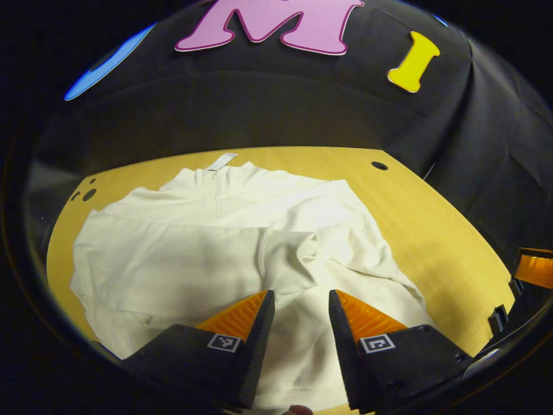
- the spot at pixel column 188, row 189 camera distance: 322mm
- depth of the spot at pixel column 257, row 323: 91mm
- closer to camera (the spot at pixel column 148, row 195 vs the spot at pixel column 383, row 176): the spot at pixel column 148, row 195
- farther one between the spot at pixel column 429, row 144 and the spot at pixel column 169, row 232: the spot at pixel column 429, row 144
- distance between the spot at pixel column 383, row 176 and the spot at pixel column 429, row 144: 417mm
